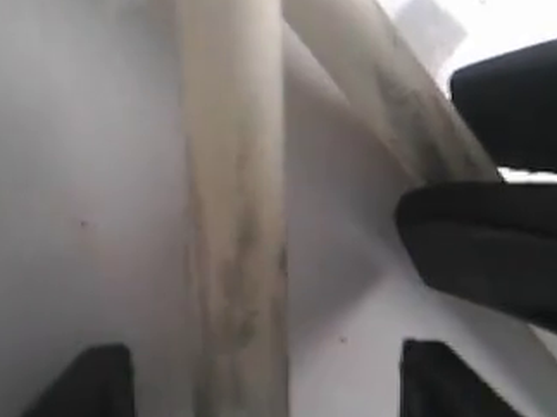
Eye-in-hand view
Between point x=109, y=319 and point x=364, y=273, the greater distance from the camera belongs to point x=364, y=273.
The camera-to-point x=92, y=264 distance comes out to 13.2 cm.
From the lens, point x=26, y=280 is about 12.6 cm away.
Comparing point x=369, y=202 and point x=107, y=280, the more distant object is point x=369, y=202.
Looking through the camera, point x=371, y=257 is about 16.5 cm away.
